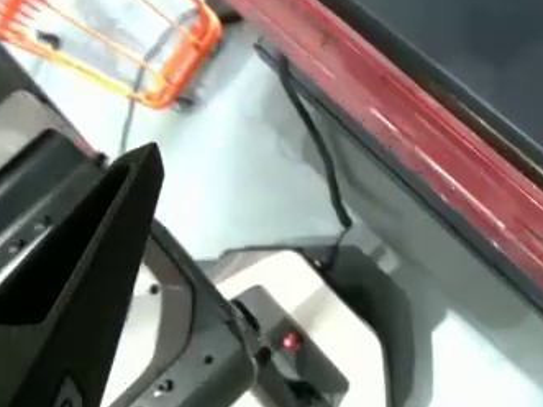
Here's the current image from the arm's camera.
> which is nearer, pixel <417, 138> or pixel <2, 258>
Pixel <417, 138>
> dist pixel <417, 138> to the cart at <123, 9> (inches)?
64.2 in
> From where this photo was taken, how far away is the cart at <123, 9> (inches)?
66.3 in
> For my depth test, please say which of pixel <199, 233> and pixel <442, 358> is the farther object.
Pixel <199, 233>
